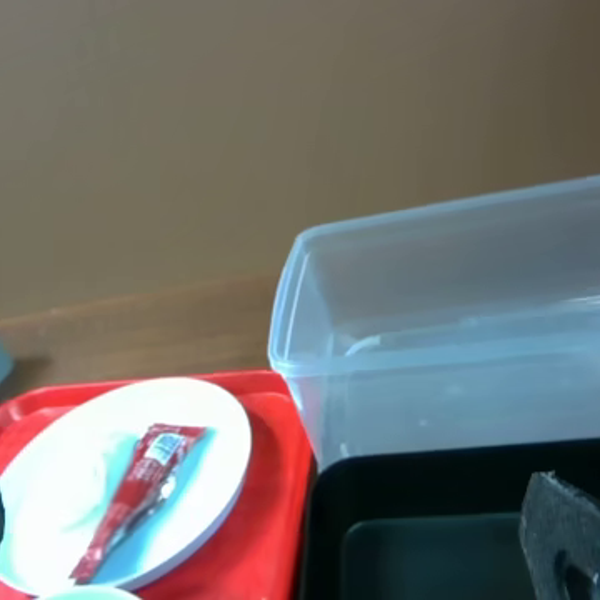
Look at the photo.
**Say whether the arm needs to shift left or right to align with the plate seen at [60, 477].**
left

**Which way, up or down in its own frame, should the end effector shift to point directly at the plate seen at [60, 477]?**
down

